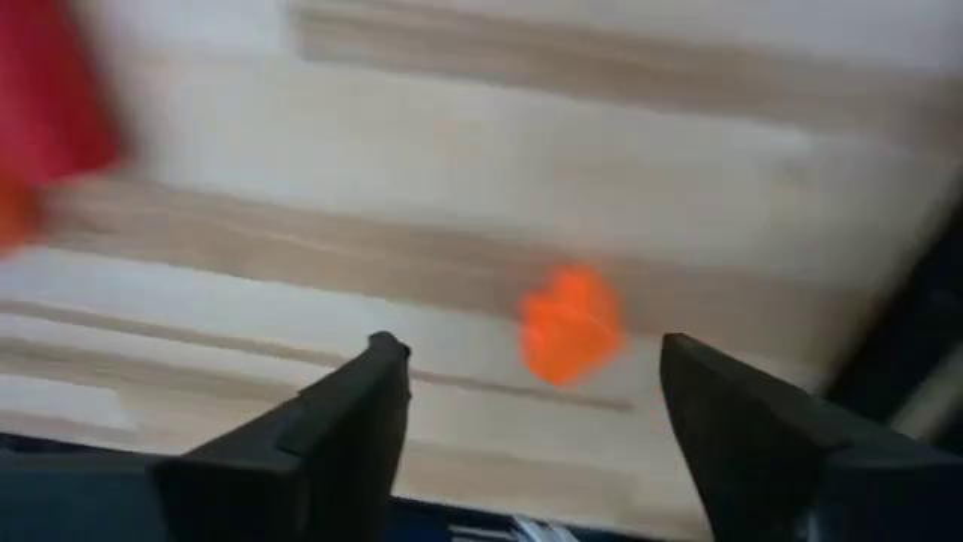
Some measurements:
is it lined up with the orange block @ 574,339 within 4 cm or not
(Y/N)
Y.
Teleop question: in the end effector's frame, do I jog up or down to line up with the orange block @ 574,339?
down
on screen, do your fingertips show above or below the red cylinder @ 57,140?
Below.
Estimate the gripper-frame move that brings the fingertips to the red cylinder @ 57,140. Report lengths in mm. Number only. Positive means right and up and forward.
[-151, 41, 67]
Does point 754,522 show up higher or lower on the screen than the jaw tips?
Lower.
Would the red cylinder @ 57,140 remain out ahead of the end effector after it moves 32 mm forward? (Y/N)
Y.
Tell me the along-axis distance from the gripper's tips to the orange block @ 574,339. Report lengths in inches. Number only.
2.1
